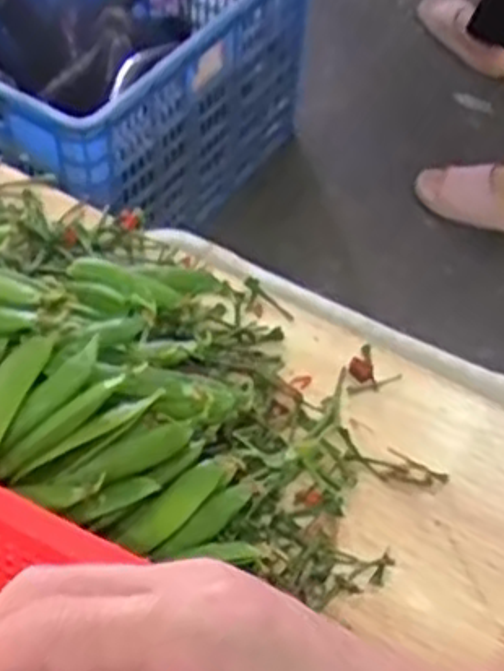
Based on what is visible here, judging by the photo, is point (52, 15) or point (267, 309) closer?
point (267, 309)

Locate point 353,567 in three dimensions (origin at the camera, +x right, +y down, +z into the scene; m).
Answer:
(0.047, 0.107, 0.440)

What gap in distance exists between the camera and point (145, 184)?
1.475 metres

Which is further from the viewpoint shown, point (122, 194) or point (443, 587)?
point (122, 194)

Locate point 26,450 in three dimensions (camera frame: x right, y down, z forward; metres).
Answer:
(-0.095, 0.049, 0.401)

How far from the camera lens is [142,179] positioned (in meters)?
1.465

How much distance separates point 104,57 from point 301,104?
1.212ft

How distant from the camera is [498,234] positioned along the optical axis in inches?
67.39

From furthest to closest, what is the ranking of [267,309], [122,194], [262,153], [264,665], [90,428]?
[262,153] > [122,194] > [267,309] > [90,428] > [264,665]

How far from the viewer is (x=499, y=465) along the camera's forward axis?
0.481 metres

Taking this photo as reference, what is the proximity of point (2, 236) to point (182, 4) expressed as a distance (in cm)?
142.9

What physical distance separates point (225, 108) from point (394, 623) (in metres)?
1.293

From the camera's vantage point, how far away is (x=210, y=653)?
0.230m

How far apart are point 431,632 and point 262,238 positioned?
137.4cm

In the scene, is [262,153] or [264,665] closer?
[264,665]

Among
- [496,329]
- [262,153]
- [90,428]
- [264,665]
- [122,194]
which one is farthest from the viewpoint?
[262,153]

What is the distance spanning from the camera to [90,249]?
21.58 inches

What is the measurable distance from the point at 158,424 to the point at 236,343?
0.103 metres

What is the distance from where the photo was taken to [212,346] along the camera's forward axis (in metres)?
0.507

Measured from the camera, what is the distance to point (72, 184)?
4.530 feet

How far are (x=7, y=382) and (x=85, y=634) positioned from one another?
200 millimetres

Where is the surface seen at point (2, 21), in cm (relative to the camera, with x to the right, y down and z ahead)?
(-40.0, -50.0, 157.1)

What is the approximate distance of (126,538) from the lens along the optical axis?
1.381ft
